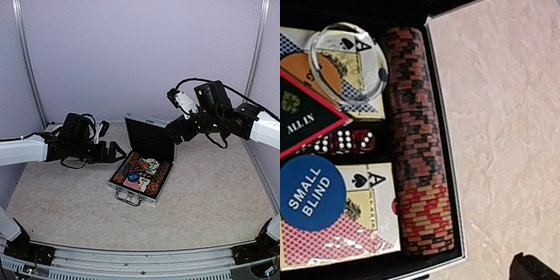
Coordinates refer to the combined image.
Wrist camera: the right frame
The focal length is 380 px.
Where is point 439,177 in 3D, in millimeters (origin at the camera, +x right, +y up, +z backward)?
(14, -27, -274)

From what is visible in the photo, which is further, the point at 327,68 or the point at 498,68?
the point at 498,68

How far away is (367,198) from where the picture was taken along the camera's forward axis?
9.95 inches

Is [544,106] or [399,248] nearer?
[399,248]

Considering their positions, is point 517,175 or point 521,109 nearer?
point 517,175

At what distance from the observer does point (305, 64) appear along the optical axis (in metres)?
0.239

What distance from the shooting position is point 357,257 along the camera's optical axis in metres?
0.240

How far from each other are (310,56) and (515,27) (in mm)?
338

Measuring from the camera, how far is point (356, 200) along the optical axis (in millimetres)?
246

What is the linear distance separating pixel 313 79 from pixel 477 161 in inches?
7.70

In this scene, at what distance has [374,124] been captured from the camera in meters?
0.278

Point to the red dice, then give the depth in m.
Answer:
(343, 144), 0.255 m

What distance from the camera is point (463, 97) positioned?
0.381 metres

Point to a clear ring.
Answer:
[347,61]

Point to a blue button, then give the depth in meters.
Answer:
(310, 192), 0.223 meters

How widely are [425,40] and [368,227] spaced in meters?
0.163

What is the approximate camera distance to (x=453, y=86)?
0.374 meters

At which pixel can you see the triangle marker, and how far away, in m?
(297, 114), 0.218 m

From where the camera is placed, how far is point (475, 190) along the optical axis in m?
0.363

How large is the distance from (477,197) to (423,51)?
0.503 ft

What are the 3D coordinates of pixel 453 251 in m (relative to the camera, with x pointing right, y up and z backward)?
(0.028, -0.086, -0.283)
